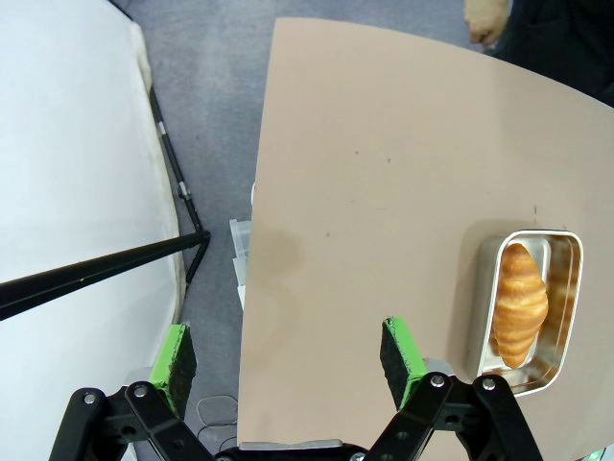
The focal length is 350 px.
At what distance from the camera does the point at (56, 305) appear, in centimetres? approximately 55.8 centimetres
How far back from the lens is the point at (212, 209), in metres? approximately 1.181 metres
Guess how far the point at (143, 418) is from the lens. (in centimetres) approximately 7.4 centimetres
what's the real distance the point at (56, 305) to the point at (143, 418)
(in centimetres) approximately 67.3 centimetres
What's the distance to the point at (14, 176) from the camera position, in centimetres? approximately 49.4 centimetres
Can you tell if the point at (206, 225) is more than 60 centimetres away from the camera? yes
